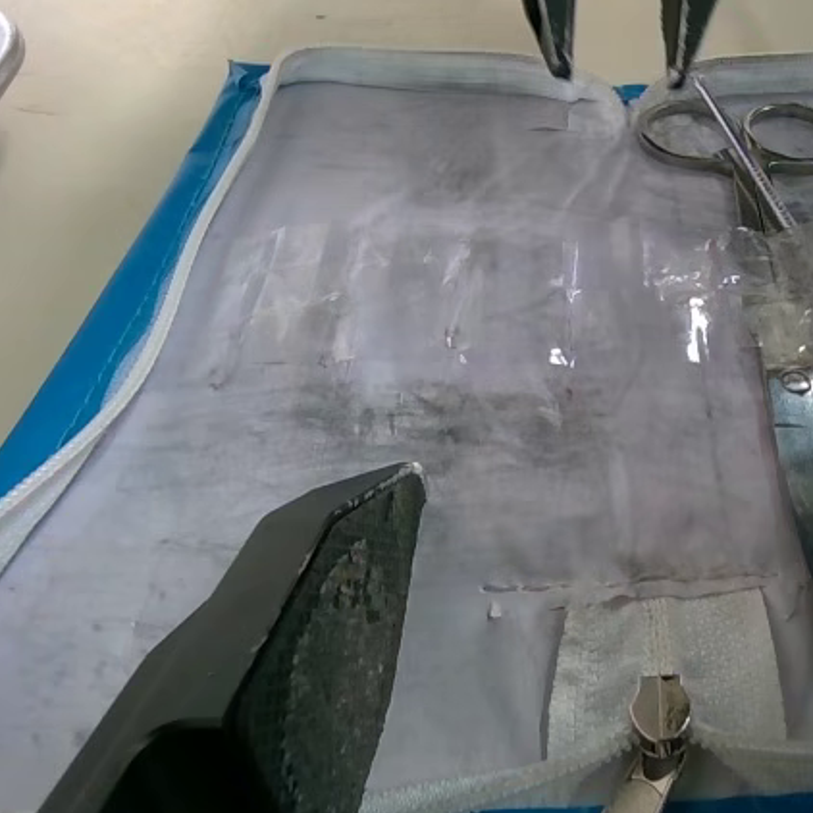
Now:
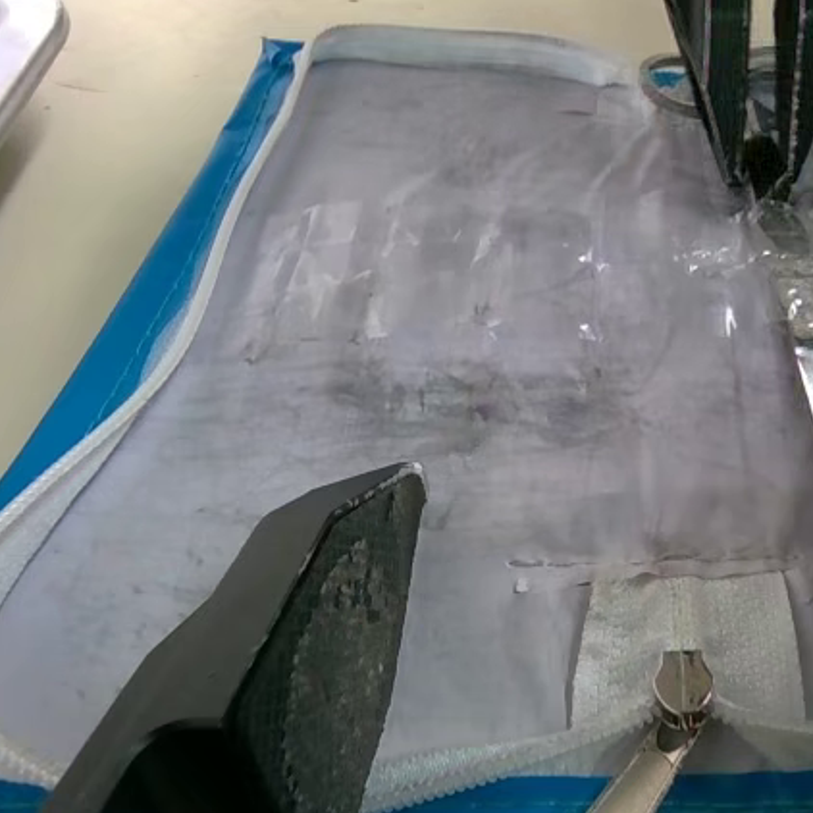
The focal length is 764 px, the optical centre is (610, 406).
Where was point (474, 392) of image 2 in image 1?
[445, 414]
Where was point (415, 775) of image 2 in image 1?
[386, 809]
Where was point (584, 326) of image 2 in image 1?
[556, 350]
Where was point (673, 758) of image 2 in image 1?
[661, 787]
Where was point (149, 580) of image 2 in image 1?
[108, 617]
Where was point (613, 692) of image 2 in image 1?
[590, 719]
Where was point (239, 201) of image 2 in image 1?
[204, 224]
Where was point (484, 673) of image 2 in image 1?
[457, 703]
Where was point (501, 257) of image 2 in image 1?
[472, 278]
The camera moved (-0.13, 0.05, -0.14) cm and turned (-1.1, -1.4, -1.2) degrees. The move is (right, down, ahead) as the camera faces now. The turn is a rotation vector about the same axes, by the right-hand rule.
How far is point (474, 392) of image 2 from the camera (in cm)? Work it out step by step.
Match in image 1: (445, 414)
Lens distortion: small
Without the rotation = (445, 414) rotated by (1.1, 1.4, 1.2) degrees = (464, 396)
Parallax in x = 464 - 474 = -10 px
Pixels from centre = 464 - 610 = -146 px
Depth = (focal length · move right - pixels from centre · move ahead) / parallax = (764 · (-0.13) - (-146) · (-0.14)) / (-10) = (-99.32 - 20.44) / (-10) = -119.76 / (-10) = 12.0 cm
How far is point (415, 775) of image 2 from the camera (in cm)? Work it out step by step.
Match in image 1: (386, 809)
Lens distortion: small
Without the rotation = (386, 809) rotated by (1.1, 1.4, 1.2) degrees = (400, 783)
Parallax in x = 400 - 415 = -15 px
Pixels from centre = 400 - 610 = -210 px
Depth = (focal length · move right - pixels from centre · move ahead) / parallax = (764 · (-0.13) - (-210) · (-0.14)) / (-15) = (-99.32 - 29.4) / (-15) = -128.72 / (-15) = 8.6 cm
